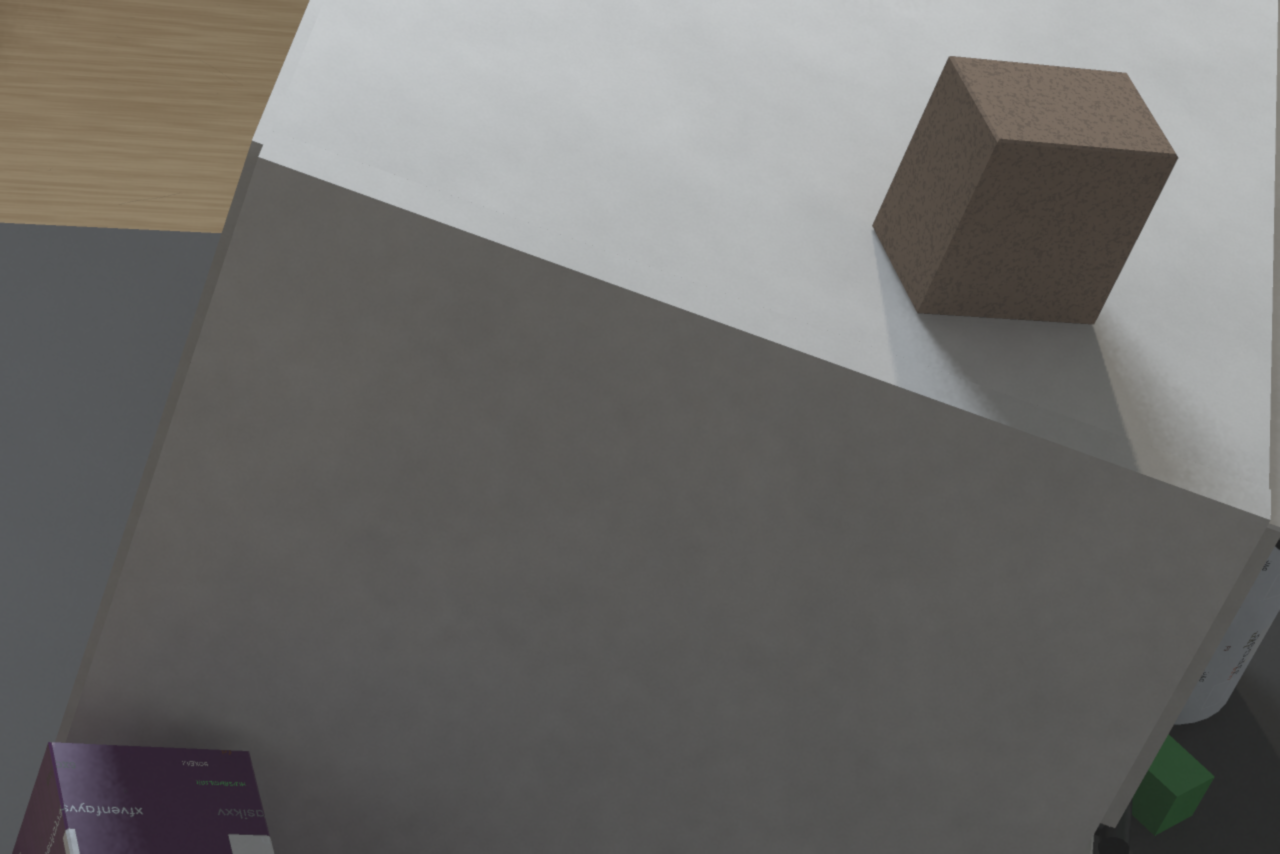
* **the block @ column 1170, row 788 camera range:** 150 centimeters.
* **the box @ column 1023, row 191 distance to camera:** 114 centimeters.
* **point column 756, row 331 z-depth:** 113 centimeters.
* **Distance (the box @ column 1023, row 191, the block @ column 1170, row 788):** 42 centimeters.
